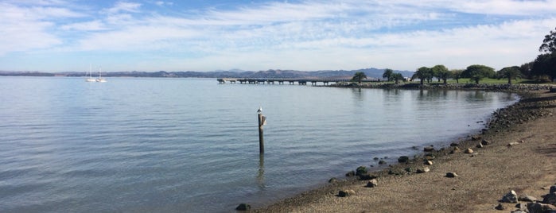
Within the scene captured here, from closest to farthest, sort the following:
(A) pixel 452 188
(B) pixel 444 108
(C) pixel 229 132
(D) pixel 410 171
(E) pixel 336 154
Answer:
(A) pixel 452 188 < (D) pixel 410 171 < (E) pixel 336 154 < (C) pixel 229 132 < (B) pixel 444 108

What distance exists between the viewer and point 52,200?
14422 millimetres

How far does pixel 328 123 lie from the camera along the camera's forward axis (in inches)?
1426

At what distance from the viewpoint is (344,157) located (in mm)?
21031

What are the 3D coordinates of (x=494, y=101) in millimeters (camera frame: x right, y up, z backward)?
(34913, 834, -67062)

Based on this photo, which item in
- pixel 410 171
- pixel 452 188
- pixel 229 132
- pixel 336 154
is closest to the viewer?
pixel 452 188

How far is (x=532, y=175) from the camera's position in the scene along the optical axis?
13789mm

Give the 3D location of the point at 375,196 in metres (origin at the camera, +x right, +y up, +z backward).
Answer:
(3.05, -2.84, -13.06)

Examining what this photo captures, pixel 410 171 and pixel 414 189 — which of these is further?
pixel 410 171

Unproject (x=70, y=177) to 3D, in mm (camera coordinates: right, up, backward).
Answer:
(-8680, -2976, -17375)

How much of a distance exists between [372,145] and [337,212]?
13744 mm

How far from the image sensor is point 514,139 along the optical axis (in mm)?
23141

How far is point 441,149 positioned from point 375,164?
5262mm

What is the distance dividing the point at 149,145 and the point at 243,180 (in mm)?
9934

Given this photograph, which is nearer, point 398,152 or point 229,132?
point 398,152

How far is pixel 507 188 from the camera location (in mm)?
12406

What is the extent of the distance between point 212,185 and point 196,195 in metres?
1.32

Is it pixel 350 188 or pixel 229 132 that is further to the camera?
pixel 229 132

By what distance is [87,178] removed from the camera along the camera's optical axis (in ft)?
56.7

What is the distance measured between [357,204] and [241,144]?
13596 mm

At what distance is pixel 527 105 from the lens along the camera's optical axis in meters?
49.5

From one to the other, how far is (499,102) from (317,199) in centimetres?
5936

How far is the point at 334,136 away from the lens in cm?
2842
